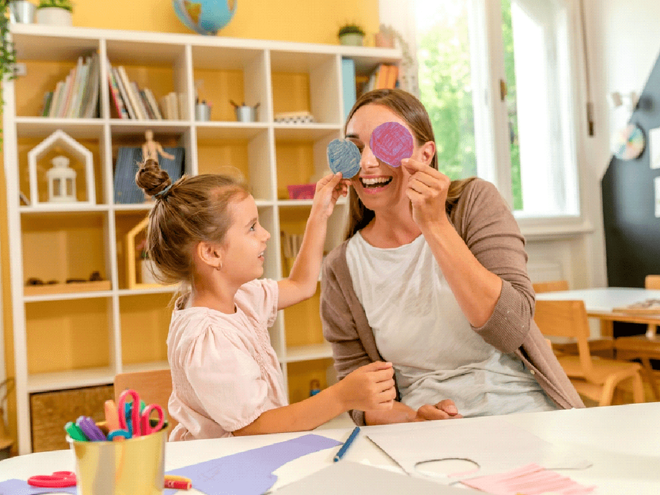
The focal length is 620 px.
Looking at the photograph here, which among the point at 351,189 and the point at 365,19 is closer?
the point at 351,189

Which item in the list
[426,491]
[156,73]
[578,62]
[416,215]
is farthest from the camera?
[578,62]

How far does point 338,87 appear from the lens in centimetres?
351

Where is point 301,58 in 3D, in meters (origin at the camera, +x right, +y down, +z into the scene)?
(-0.16, -1.09, 3.60)

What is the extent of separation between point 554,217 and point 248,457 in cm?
422

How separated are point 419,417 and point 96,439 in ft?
2.49

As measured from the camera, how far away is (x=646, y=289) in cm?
378

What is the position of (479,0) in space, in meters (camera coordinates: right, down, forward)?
(1.09, -1.80, 4.52)

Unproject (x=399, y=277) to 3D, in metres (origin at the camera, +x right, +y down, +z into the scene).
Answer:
(0.17, 0.08, 1.54)

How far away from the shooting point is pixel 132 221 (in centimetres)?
349

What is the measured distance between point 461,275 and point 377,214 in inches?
17.8

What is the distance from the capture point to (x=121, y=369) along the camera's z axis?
3226mm

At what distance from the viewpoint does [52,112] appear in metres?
3.15

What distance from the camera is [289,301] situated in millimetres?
1611

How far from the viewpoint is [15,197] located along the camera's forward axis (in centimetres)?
300

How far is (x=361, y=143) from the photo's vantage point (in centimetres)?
160

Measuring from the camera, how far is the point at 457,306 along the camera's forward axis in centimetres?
145

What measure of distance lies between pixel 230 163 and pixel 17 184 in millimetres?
1179

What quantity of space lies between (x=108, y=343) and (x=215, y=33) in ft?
5.97

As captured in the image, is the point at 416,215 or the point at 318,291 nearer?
the point at 416,215

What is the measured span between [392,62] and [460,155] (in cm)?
103

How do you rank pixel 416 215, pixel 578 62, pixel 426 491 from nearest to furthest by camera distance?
pixel 426 491, pixel 416 215, pixel 578 62

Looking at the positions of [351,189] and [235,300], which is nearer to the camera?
[235,300]
